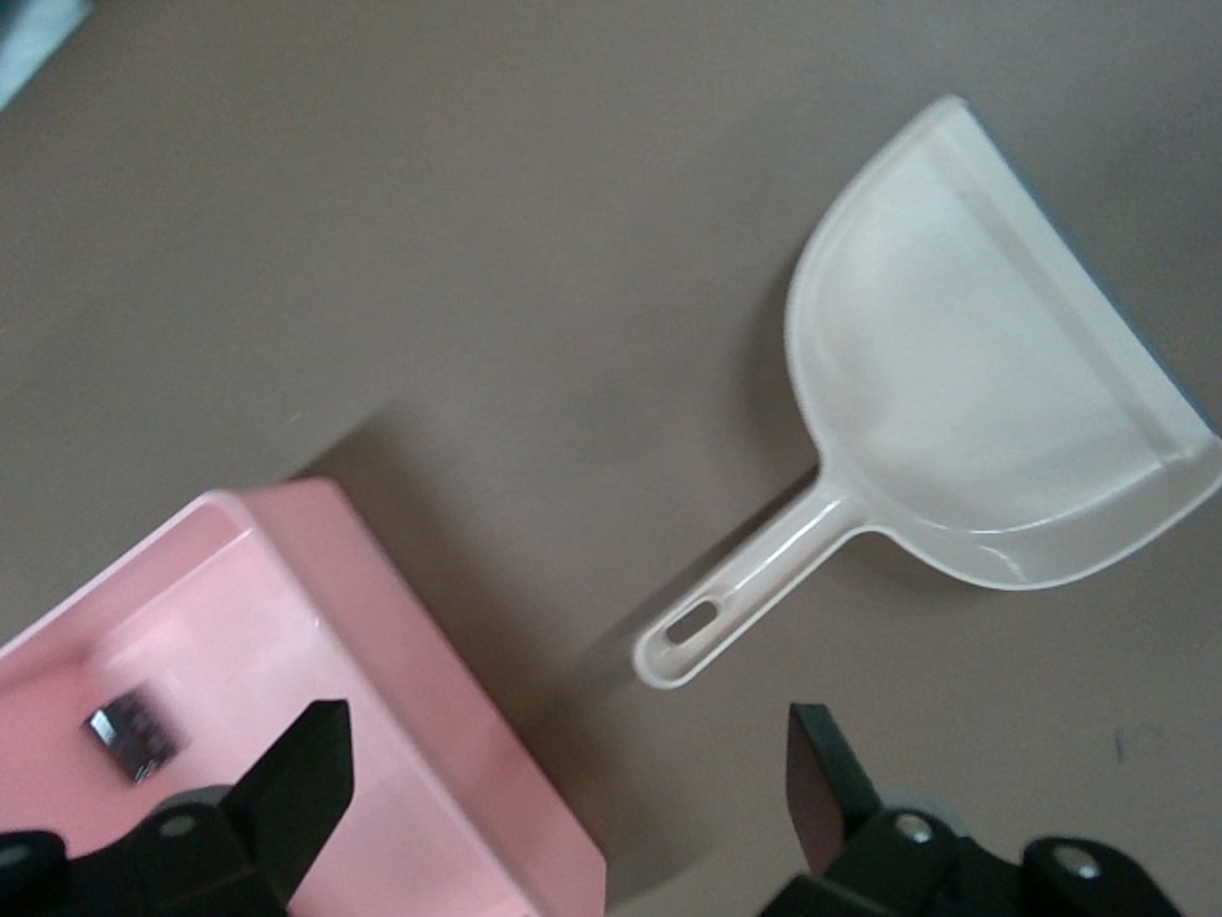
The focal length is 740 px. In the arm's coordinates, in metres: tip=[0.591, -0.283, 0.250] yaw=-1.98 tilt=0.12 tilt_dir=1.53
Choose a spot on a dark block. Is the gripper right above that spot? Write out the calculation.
Dark block: pixel (132, 738)
Where the gripper would land: (651, 517)
Error right in the picture ~ -0.329 m
Error up in the picture ~ -0.141 m
Picture right, in the arm's axes = (cos(yaw), sin(yaw)) = (cos(-1.98), sin(-1.98)) = (-0.398, -0.917)
Picture up, in the arm's axes = (-sin(yaw), cos(yaw)) = (0.917, -0.398)
Move = error right * picture right + error up * picture up = -0.329 * (-0.398, -0.917) + (-0.141) * (0.917, -0.398) = (0.002, 0.358) m
Goal = tip + move = (0.591, -0.283) + (0.002, 0.358) = (0.593, 0.075) m
Length of the move = sqrt(0.002**2 + 0.358**2) = 0.358 m
Lined up (within 0.02 m)? 0.358 >= 0.02, so no
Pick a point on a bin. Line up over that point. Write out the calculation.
Bin: pixel (287, 633)
Where the gripper would land: (651, 517)
Error right in the picture ~ -0.224 m
Error up in the picture ~ -0.073 m
Picture right, in the arm's axes = (cos(yaw), sin(yaw)) = (cos(-1.98), sin(-1.98)) = (-0.398, -0.917)
Picture up, in the arm's axes = (-sin(yaw), cos(yaw)) = (0.917, -0.398)
Move = error right * picture right + error up * picture up = -0.224 * (-0.398, -0.917) + (-0.073) * (0.917, -0.398) = (0.022, 0.234) m
Goal = tip + move = (0.591, -0.283) + (0.022, 0.234) = (0.613, -0.049) m
Length of the move = sqrt(0.022**2 + 0.234**2) = 0.235 m
Lined up before moving (within 0.02 m)? 0.235 >= 0.02, so no
